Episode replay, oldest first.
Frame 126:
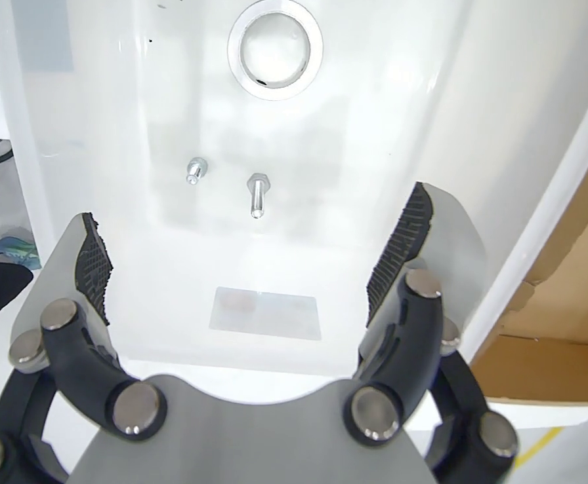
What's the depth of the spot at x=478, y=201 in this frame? 0.232 metres.
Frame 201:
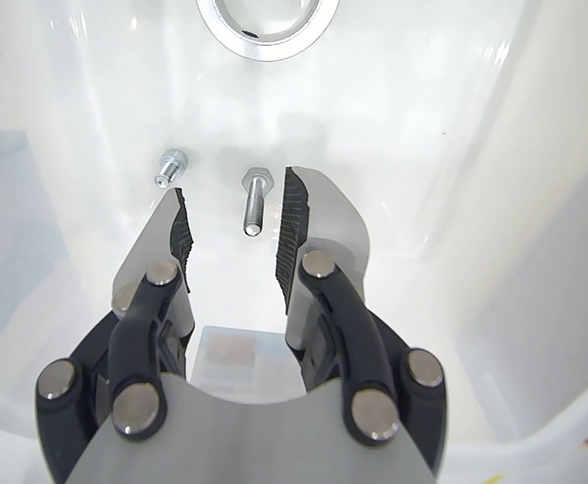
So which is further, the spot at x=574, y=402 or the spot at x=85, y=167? The spot at x=85, y=167.
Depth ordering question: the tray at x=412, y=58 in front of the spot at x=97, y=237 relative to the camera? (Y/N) Y.
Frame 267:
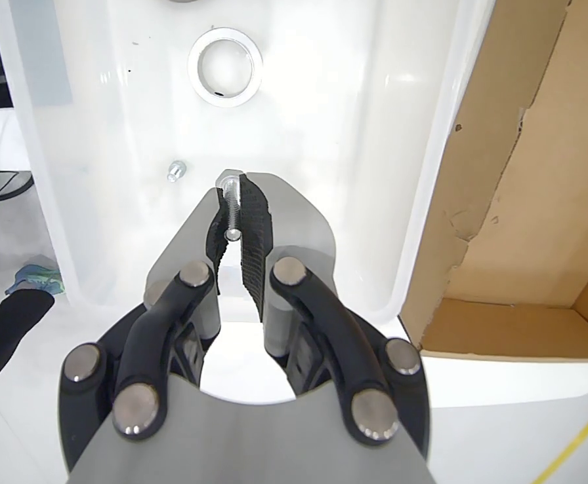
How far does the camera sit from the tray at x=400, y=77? 0.214 metres.
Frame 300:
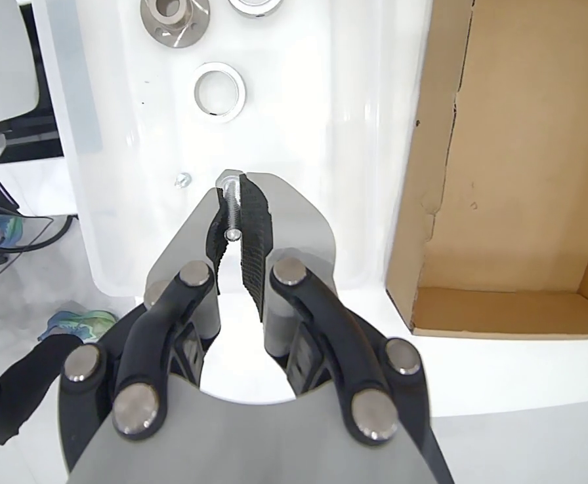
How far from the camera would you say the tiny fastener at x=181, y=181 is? 0.283 metres.
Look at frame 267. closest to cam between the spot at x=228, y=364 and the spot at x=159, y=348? The spot at x=159, y=348.
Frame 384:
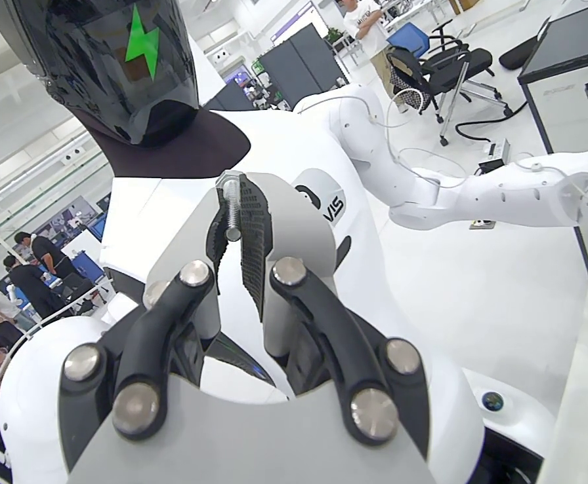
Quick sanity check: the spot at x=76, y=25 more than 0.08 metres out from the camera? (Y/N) Y.
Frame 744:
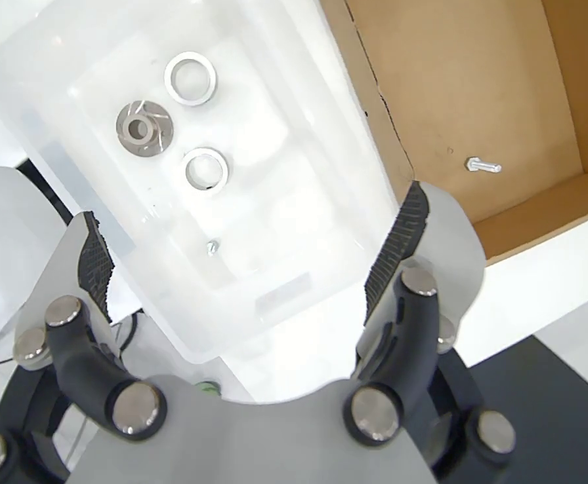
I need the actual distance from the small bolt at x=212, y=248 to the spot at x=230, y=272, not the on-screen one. 0.036 metres.
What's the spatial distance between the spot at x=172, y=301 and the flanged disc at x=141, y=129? 0.172 metres.
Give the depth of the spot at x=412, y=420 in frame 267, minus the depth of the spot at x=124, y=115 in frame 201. -0.061 metres.
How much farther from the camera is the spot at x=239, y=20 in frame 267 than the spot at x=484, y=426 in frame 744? 0.107 metres.
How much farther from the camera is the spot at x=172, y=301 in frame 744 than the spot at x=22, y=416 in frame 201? 0.205 metres.
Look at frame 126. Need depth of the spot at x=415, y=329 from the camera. 0.079 metres.
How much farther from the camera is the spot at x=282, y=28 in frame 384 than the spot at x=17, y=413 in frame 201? 5.172 metres.
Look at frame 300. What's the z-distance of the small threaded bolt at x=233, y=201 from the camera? 0.123 metres.
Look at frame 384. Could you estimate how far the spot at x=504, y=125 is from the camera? 2.103 metres.
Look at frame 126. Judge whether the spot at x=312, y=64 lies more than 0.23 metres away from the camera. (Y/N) N.
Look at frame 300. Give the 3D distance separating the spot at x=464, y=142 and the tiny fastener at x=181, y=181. 0.259 metres.
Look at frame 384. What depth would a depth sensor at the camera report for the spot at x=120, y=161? 0.314 metres.
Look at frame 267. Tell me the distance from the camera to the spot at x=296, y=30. 0.191 metres.
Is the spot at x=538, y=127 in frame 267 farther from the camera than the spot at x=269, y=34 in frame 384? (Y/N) N.
